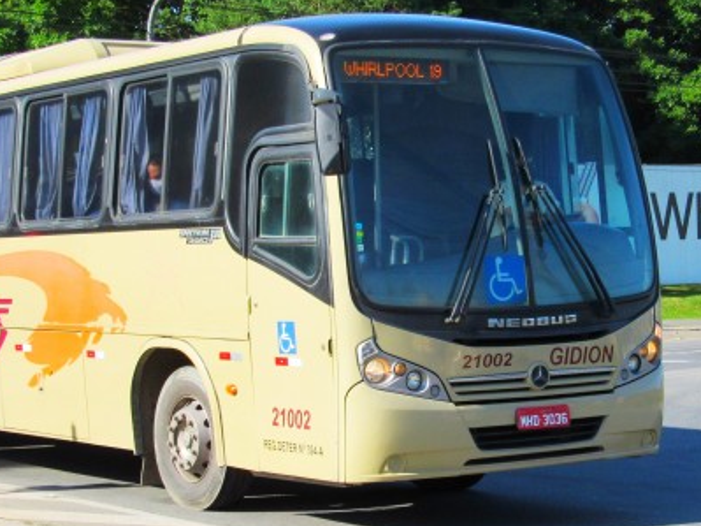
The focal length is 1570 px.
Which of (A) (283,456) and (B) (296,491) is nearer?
(A) (283,456)

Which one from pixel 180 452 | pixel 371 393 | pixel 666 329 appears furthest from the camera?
pixel 666 329

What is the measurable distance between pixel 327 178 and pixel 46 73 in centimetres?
471

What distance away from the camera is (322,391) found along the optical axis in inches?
383

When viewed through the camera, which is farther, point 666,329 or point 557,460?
point 666,329

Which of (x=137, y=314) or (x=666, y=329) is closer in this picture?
(x=137, y=314)

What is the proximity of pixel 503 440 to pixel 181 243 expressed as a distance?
284cm

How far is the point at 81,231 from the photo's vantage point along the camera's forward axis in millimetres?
12588

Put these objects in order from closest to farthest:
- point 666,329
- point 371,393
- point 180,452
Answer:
point 371,393
point 180,452
point 666,329

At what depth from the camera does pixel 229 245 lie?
10648 mm

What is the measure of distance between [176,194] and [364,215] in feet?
7.13

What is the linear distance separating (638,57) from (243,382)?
52217 millimetres

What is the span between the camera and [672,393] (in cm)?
2084

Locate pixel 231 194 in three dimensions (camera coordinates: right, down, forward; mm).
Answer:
(-815, -468, 10705)

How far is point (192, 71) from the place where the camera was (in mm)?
11322

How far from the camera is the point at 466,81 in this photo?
10.3m

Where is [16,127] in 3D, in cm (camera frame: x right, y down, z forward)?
(-295, -120, 1378)

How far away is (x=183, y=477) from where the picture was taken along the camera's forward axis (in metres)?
11.3

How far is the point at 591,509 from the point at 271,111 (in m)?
3.68

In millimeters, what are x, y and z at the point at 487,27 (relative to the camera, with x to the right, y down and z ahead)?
(932, -1603, 10758)

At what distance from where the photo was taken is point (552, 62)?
35.6 feet

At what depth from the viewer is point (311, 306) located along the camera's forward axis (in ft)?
32.3

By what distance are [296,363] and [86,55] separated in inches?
194
